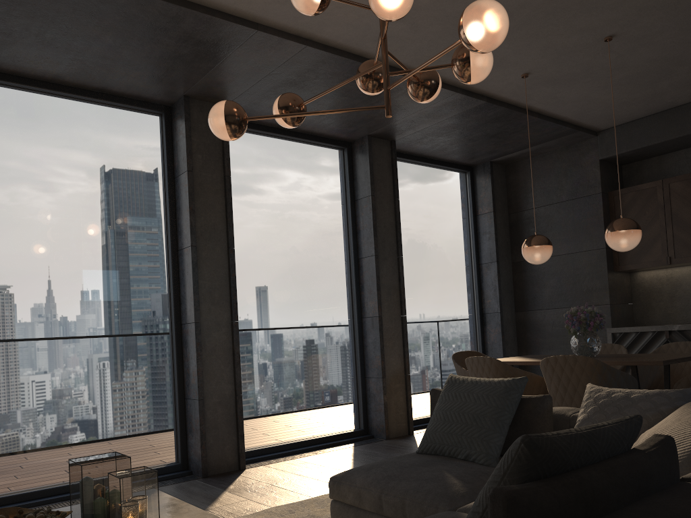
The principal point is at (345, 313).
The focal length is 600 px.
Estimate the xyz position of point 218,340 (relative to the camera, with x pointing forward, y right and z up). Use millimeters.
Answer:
(4787, -1016, -214)

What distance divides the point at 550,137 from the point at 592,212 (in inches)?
36.3

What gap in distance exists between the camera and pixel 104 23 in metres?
3.62

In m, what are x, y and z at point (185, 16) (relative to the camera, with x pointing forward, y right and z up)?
(3.59, -0.96, 1.79)

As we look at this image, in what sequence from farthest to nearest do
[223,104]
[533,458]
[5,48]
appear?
[5,48], [223,104], [533,458]

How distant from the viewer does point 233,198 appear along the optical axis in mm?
5258

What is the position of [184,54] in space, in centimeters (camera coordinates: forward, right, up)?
(405, -109, 176)

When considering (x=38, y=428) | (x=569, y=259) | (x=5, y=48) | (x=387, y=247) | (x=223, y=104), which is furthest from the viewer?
(x=569, y=259)

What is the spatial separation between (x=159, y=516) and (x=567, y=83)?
4.66 meters

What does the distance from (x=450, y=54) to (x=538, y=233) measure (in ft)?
10.2

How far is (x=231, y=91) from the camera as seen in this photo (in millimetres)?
4695

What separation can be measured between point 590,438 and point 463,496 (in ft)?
3.57

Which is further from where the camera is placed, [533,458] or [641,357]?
[641,357]

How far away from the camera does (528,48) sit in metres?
4.37

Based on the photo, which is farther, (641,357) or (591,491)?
(641,357)

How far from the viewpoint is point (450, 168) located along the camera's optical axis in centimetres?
705

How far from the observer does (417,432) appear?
609cm

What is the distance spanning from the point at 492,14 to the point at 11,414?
3.85 metres

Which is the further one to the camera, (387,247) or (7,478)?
(387,247)

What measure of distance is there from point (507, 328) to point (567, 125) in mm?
2375

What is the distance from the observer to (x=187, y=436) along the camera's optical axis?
4785 mm

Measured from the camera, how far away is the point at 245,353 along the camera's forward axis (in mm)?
5227

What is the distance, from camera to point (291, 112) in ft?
10.7
